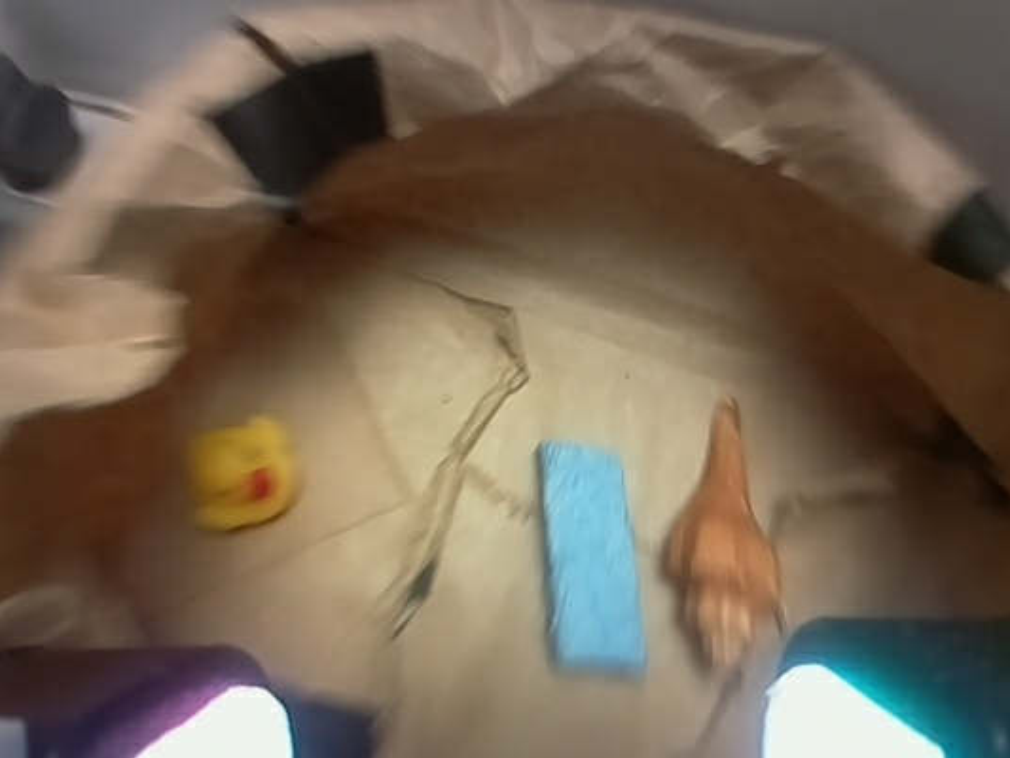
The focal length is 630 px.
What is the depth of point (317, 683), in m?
0.188
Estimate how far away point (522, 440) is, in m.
0.213
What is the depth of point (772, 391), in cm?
21.4
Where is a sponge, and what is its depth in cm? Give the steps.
Location: (597, 635)
Edge pixels: (585, 445), (600, 672)
Size in the image = sqrt((600 - 585)^2 + (672 - 445)^2) = 227 px
Actual size ≈ 7.1 cm
Depth = focal length * actual size / size in the image = 630 * 7.1 / 227 = 19.7 cm
